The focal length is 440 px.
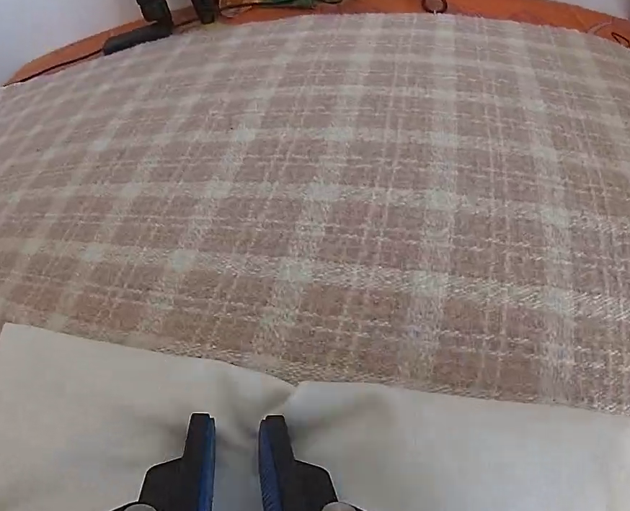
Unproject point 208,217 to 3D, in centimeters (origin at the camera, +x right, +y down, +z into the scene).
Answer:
(-4.4, -1.6, 18.3)

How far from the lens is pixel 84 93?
0.967 ft

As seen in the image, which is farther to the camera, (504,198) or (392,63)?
(392,63)

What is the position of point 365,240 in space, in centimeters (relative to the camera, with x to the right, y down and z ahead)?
(1.8, -0.6, 16.3)

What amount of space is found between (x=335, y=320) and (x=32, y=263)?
0.504 ft

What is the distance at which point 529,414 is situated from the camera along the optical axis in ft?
0.382

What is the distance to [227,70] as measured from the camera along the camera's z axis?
0.260 meters

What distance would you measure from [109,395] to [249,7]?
310 millimetres

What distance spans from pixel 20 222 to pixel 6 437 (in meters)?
0.131

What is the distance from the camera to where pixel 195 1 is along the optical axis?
320 mm

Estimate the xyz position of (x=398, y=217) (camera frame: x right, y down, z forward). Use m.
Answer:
(0.032, -0.015, 0.167)

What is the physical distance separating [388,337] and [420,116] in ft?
0.379

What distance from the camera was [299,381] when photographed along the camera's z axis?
133mm

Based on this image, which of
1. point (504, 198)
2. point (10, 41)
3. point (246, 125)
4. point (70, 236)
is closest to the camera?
point (504, 198)

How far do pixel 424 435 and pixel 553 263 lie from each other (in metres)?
0.078

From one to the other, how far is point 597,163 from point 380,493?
167mm

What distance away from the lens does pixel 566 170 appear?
0.171 metres

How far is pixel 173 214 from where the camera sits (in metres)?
0.188

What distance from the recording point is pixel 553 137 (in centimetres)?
18.4

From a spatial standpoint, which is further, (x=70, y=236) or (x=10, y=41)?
(x=10, y=41)

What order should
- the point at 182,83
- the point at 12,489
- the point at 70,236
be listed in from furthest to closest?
the point at 182,83 > the point at 70,236 > the point at 12,489

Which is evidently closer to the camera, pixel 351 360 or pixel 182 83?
pixel 351 360

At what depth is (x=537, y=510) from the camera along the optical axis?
10.3cm
